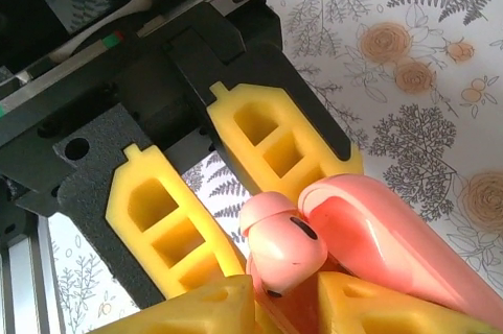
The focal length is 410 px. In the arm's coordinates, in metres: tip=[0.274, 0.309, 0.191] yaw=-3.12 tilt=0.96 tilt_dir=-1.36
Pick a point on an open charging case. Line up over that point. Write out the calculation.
Open charging case: pixel (403, 247)
Going straight down, the gripper lands at: (286, 292)
Offset right in the picture ~ 0.027 m
Offset up in the picture ~ 0.004 m
Picture right, in the arm's axes = (cos(yaw), sin(yaw)) = (cos(-3.12), sin(-3.12)) = (-1.000, -0.022)
Picture up, in the arm's axes = (-sin(yaw), cos(yaw)) = (0.022, -1.000)
Move = offset right * picture right + offset up * picture up = 0.027 * (-1.000, -0.022) + 0.004 * (0.022, -1.000) = (-0.027, -0.005) m
Target = tip + move = (0.274, 0.309) + (-0.027, -0.005) = (0.247, 0.304) m
Distance to move = sqrt((-0.027)**2 + (-0.005)**2) = 0.027 m
Already lined up (within 0.02 m)? 0.027 >= 0.02, so no
